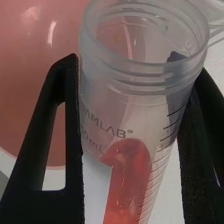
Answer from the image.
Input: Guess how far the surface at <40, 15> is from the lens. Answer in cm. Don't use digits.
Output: thirty-one centimetres
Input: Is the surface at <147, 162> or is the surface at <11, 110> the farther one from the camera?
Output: the surface at <11, 110>
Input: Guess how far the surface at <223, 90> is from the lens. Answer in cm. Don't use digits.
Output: twenty-eight centimetres
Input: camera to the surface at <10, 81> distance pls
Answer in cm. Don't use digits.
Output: thirty-two centimetres
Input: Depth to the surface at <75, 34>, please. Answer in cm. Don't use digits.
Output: thirty-two centimetres
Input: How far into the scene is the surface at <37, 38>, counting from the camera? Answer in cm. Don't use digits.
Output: thirty-two centimetres
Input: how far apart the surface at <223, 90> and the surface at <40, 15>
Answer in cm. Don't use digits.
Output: fifteen centimetres
